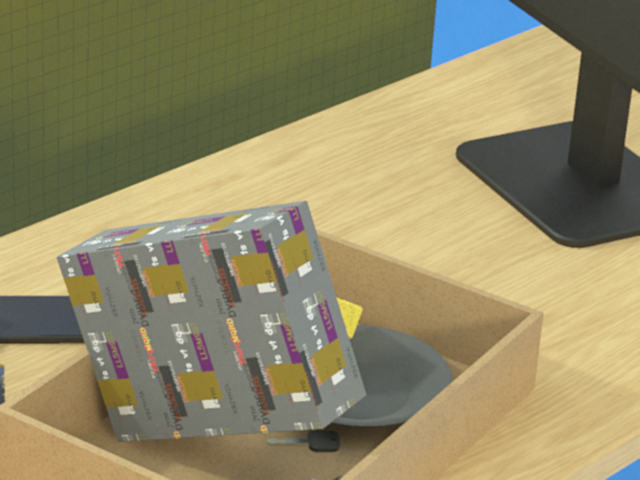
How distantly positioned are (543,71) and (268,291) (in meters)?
0.88

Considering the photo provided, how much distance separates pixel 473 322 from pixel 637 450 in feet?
0.56

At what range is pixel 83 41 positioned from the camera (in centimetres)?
236.2

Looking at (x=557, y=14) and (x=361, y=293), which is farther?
(x=557, y=14)

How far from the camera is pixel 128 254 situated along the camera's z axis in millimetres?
1640

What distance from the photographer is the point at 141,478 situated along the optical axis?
156.5 centimetres

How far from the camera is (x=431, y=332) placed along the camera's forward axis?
1.85 metres

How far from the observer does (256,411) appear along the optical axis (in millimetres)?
1624

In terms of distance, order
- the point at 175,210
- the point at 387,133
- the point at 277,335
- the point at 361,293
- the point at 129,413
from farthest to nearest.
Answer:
the point at 387,133 > the point at 175,210 > the point at 361,293 > the point at 129,413 > the point at 277,335

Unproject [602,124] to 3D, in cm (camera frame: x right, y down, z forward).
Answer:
(27.1, -11.1, 210.0)

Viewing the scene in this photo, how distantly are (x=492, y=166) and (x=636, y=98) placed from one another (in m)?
0.26

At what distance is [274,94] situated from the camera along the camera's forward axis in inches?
103.40

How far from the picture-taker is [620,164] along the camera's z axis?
2.13 meters

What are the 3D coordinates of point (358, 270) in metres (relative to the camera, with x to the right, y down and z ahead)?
(0.033, 0.026, 1.873)

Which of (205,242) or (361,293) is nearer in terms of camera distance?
(205,242)

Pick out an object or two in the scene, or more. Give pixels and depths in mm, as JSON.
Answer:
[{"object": "key", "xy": [312, 441], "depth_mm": 1730}]

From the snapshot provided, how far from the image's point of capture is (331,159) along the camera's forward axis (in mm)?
2171

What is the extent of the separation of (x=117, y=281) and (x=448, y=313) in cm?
31.9
